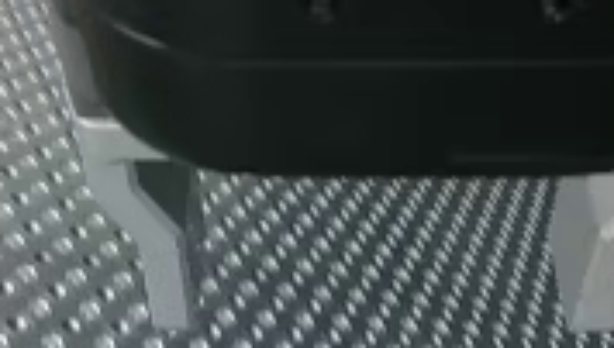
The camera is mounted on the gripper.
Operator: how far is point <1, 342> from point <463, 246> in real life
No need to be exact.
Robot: 296mm
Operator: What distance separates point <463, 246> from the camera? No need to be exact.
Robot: 583mm
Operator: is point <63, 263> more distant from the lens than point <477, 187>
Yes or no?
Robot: No
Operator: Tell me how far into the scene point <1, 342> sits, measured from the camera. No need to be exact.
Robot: 360mm
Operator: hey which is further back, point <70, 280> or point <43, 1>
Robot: Point <43, 1>
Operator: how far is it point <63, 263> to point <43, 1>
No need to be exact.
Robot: 257mm
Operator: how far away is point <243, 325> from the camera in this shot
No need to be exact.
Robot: 426mm
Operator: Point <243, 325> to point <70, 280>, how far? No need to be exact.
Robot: 72mm
